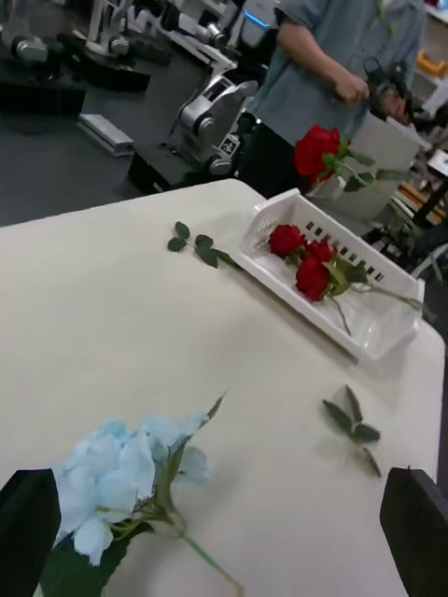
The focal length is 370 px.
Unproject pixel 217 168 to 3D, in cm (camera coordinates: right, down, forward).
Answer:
(-2.6, -81.2, 226.9)

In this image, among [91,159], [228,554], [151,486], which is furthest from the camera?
[91,159]

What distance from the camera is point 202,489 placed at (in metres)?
0.391

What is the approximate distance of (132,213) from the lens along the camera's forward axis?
2.318 ft

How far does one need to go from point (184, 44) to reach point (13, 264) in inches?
247.81

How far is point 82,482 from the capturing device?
23.9cm

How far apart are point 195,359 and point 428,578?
1.460 feet

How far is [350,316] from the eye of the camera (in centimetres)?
77.6

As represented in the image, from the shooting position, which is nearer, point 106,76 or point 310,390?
point 310,390

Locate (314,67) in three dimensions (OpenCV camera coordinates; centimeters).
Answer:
(29.3, -73.8, 115.4)

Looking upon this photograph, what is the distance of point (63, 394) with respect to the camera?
397 millimetres

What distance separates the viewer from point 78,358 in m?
0.436

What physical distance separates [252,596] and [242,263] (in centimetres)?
50.0

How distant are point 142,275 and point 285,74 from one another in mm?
1025

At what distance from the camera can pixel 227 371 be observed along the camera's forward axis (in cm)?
52.7

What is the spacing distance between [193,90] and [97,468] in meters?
5.216

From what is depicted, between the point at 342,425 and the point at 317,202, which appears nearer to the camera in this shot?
the point at 342,425

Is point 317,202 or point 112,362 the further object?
point 317,202

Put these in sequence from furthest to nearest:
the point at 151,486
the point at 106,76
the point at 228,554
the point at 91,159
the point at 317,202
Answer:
1. the point at 106,76
2. the point at 91,159
3. the point at 317,202
4. the point at 228,554
5. the point at 151,486

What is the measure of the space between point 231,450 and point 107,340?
20.8 centimetres

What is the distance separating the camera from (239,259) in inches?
27.56

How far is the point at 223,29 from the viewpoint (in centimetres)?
196.9

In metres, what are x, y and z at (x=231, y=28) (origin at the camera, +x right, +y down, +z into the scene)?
(0.053, -1.451, 1.937)
